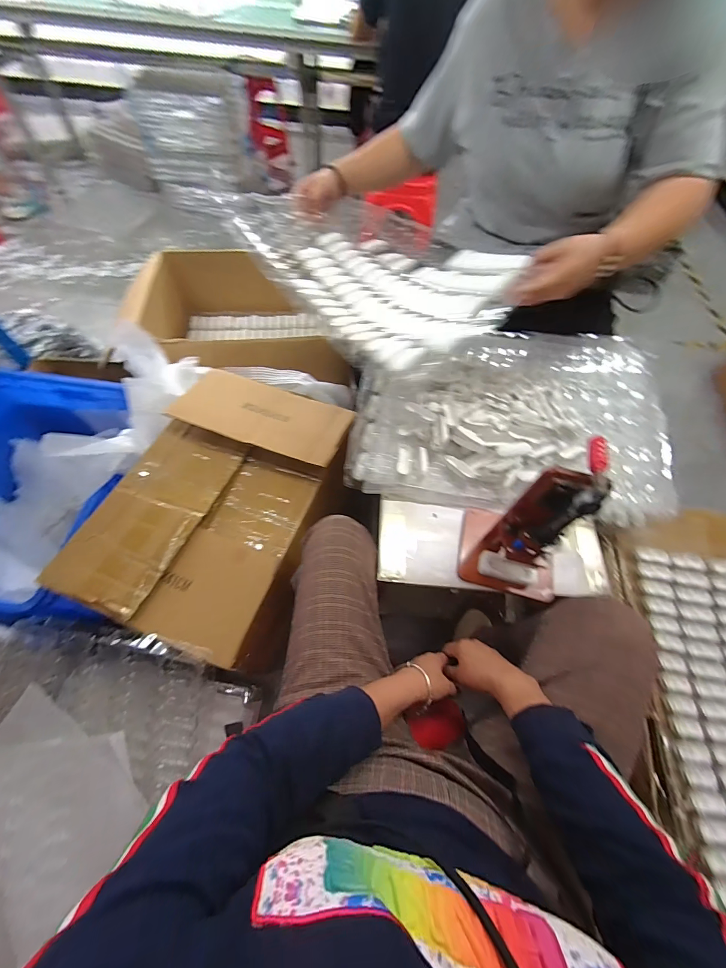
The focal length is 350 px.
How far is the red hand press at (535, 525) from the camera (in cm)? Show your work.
Edge pixels: (603, 438), (468, 583)
Real size: about 28.6 cm
Apparent size = sqrt((603 - 468)^2 + (583 - 438)^2) = 198 px
Depth = focal length * real size / apparent size = 350 * 28.6 / 198 = 50.6 cm
